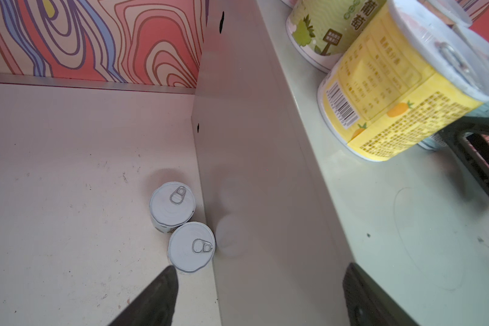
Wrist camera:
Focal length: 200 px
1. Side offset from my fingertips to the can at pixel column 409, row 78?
Right 75 millimeters
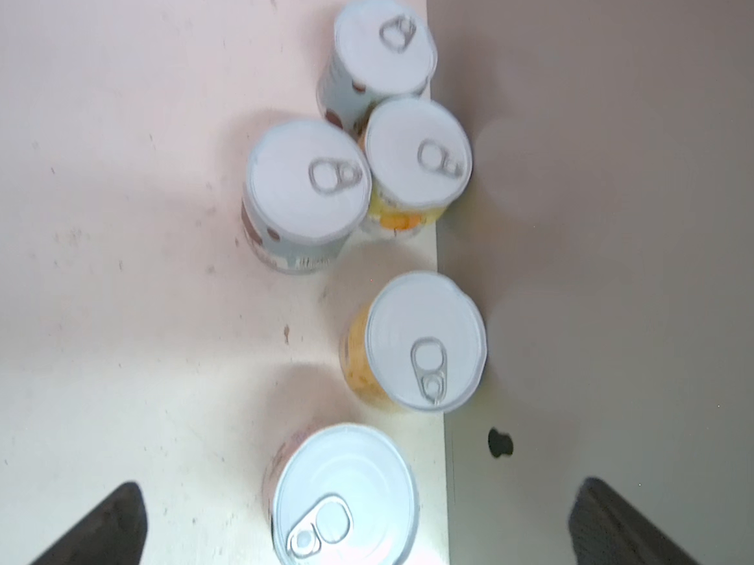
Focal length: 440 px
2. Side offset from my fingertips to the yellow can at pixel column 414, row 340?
Right 36 millimeters
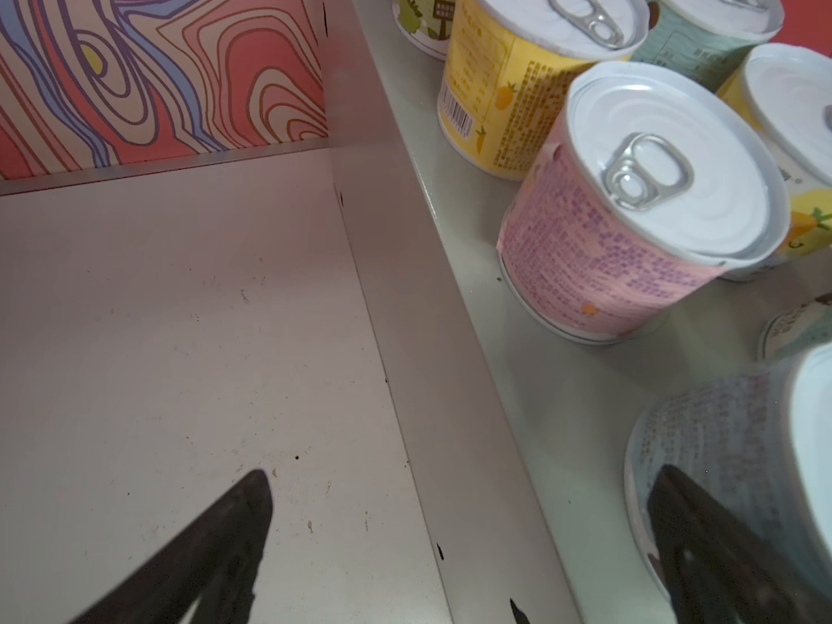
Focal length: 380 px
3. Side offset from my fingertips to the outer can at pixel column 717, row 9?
Right 118 millimeters
